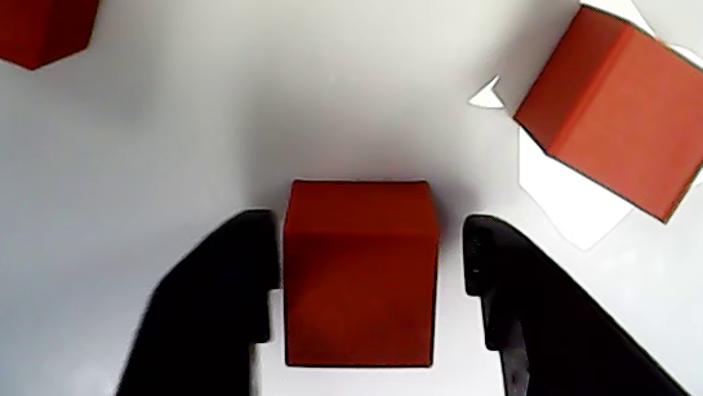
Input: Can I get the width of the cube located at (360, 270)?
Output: 2.0 cm or so.
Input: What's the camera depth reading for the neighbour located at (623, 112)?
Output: Close to 8.9 cm.
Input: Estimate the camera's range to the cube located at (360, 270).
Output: About 9.2 cm from the camera.
